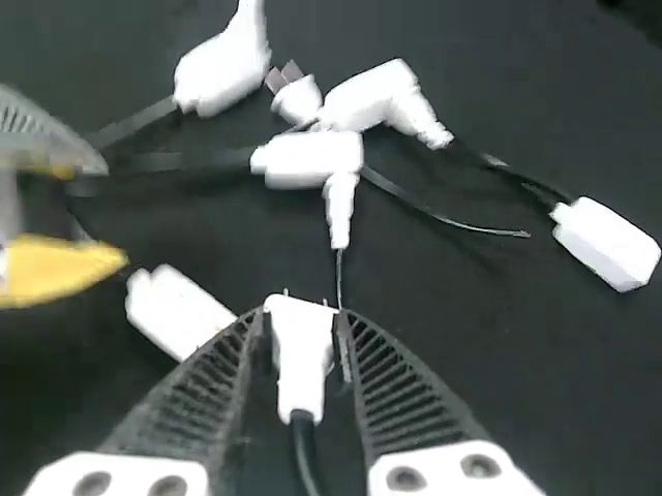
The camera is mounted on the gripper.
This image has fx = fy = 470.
[INFO] far object the spot at [40, 140] vs the spot at [385, 242]: spot at [385, 242]
[INFO] the spot at [194, 37] z-depth (centimetres): 29.3
[INFO] estimated 3D distance, the spot at [353, 118] to the spot at [179, 205] (centimetres): 11.5
[INFO] the spot at [353, 118] observed depth (centimetres): 28.5
[INFO] more distant: the spot at [163, 474] or the spot at [12, 38]: spot at [12, 38]
[INFO] depth at the spot at [179, 205] (centimetres): 25.7
